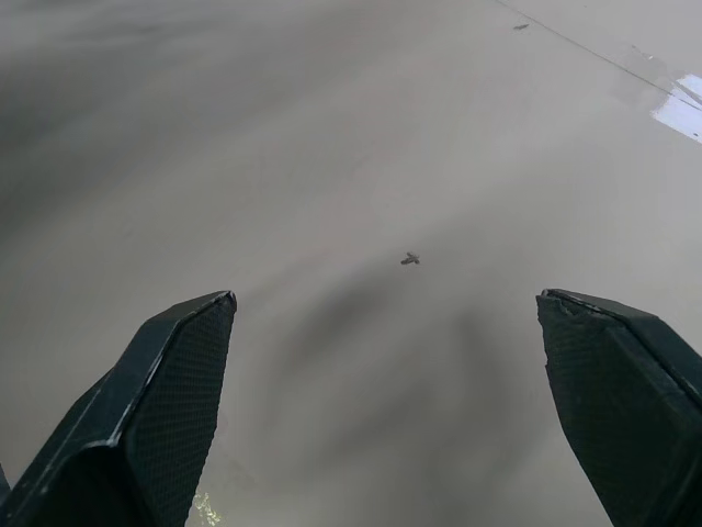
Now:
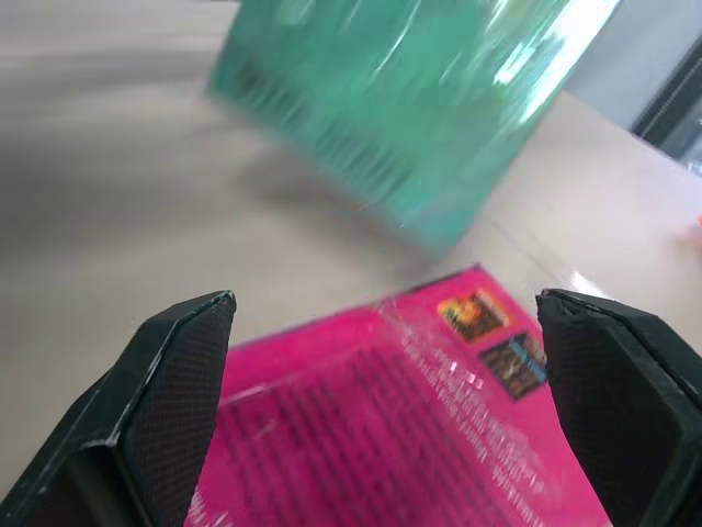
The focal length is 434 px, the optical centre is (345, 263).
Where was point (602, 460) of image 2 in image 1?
on the gripper
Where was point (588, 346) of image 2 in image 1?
on the gripper
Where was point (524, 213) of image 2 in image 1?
[627, 17]
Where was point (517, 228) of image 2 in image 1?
[621, 40]
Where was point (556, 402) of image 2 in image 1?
on the gripper
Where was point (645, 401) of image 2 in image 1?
on the gripper
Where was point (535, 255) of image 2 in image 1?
[655, 68]
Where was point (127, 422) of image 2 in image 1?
on the gripper
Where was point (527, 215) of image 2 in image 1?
[631, 19]
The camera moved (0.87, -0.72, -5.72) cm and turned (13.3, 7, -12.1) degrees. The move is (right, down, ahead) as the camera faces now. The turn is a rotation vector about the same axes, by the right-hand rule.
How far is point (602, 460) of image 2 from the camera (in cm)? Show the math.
Same point in image 1: it moves with the camera, so can't triangulate
Depth ≈ 7.3 cm
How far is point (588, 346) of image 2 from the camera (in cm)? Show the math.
Same point in image 1: it moves with the camera, so can't triangulate
Depth ≈ 7.8 cm
